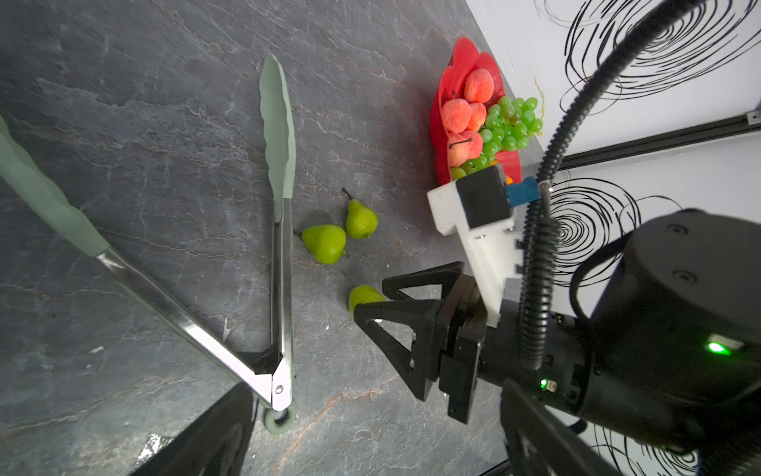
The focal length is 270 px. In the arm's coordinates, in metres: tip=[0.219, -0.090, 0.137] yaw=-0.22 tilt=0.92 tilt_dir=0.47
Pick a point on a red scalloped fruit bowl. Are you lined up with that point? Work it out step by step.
Red scalloped fruit bowl: pixel (469, 60)
Going straight down, the gripper lands at: (244, 327)
Offset right in the picture ≈ 0.268 m
Offset up in the picture ≈ 0.299 m
Picture right, in the arm's axes = (cos(yaw), sin(yaw)) = (cos(-0.22), sin(-0.22)) = (0.976, -0.218)
Picture up, in the arm's axes = (-sin(yaw), cos(yaw)) = (0.218, 0.976)
Move = offset right * picture right + offset up * picture up = 0.268 * (0.976, -0.218) + 0.299 * (0.218, 0.976) = (0.327, 0.233) m
New position = tip + move = (0.219, -0.090) + (0.327, 0.233) = (0.546, 0.143) m
Distance to move = sqrt(0.327^2 + 0.233^2) = 0.402 m
Lined up (within 0.02 m)? 0.402 >= 0.02, so no
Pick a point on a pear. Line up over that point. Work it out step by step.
Pear: pixel (323, 238)
Going straight down, the gripper lands at: (244, 327)
Offset right in the picture ≈ 0.047 m
Offset up in the picture ≈ 0.059 m
Picture right, in the arm's axes = (cos(yaw), sin(yaw)) = (cos(-0.22), sin(-0.22)) = (0.976, -0.218)
Picture up, in the arm's axes = (-sin(yaw), cos(yaw)) = (0.218, 0.976)
Move = offset right * picture right + offset up * picture up = 0.047 * (0.976, -0.218) + 0.059 * (0.218, 0.976) = (0.059, 0.047) m
New position = tip + move = (0.219, -0.090) + (0.059, 0.047) = (0.278, -0.043) m
Distance to move = sqrt(0.059^2 + 0.047^2) = 0.075 m
Already lined up (within 0.02 m)? 0.075 >= 0.02, so no
